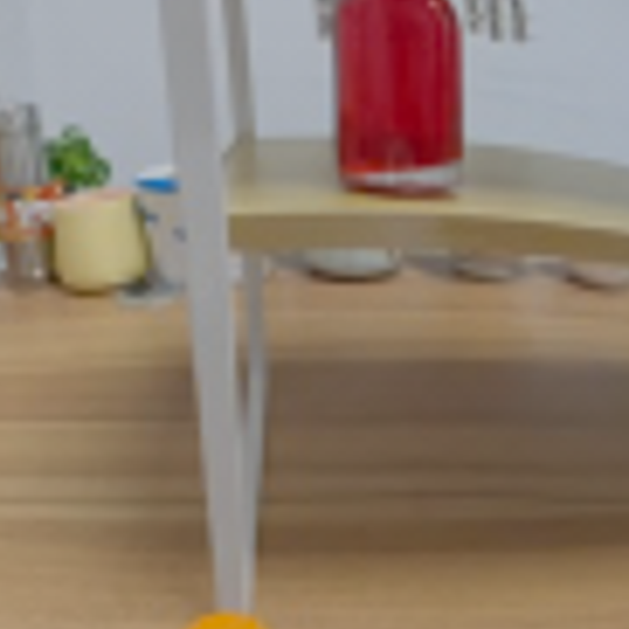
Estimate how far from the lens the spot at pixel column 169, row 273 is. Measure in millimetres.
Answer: Depth: 568 millimetres.
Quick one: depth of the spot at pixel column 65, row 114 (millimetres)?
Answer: It's roughly 1833 millimetres from the lens.
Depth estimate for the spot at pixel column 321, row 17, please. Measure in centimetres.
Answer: Approximately 177.6 centimetres.
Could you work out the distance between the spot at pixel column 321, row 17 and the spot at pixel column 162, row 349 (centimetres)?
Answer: Roughly 166.5 centimetres in a straight line.
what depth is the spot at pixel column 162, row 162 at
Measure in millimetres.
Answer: Looks like 1928 millimetres.
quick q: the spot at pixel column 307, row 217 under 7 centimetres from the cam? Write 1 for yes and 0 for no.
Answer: 0
